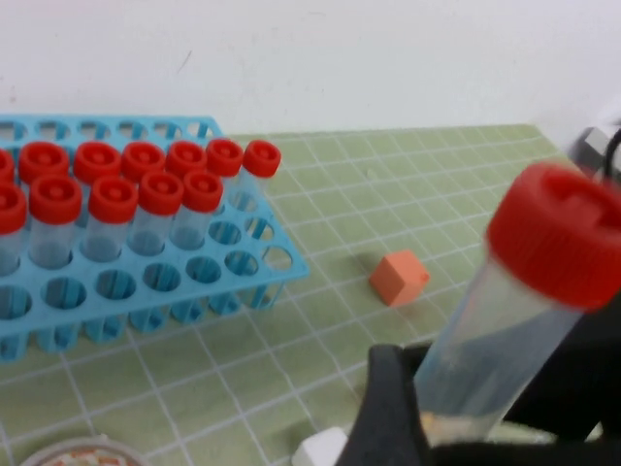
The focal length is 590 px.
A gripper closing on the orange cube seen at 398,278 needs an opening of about 0.048 m.
